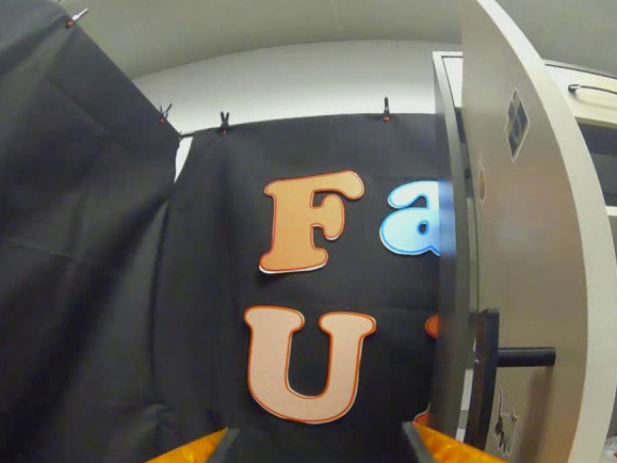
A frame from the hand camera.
[INFO] the spot at pixel <372, 115> depth estimate: 108cm
[INFO] true distance the spot at pixel <346, 230> to the spot at pixel <373, 276>: 15cm
[INFO] the spot at pixel <123, 157> depth (from camera): 82cm
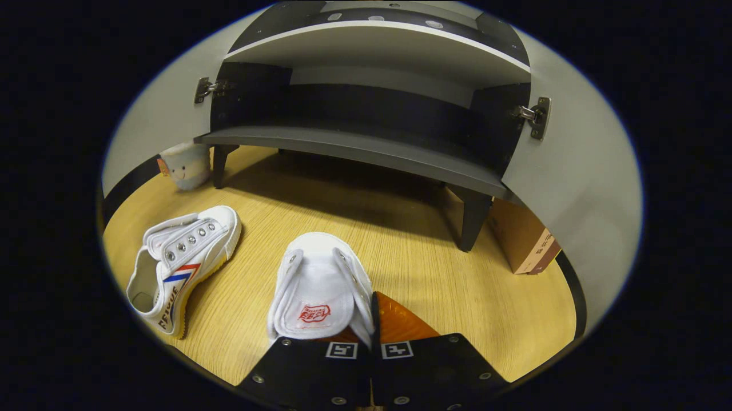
[INFO] the spot at pixel <486, 235> depth estimate: 29cm
[INFO] true distance the spot at pixel <240, 208> to the spot at pixel <476, 158>: 41cm
[INFO] the spot at pixel <372, 250> depth (from camera): 23cm
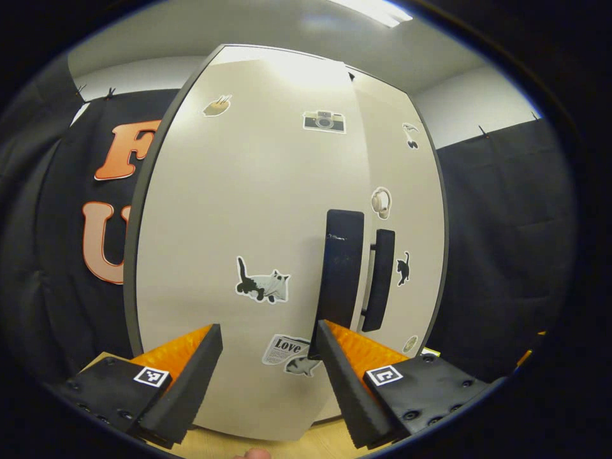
[INFO] the spot at pixel <285, 257> depth estimate: 21cm
[INFO] true distance the spot at pixel <285, 257> to the spot at pixel <330, 175>: 12cm
[INFO] the spot at pixel <257, 134> depth (from camera): 22cm
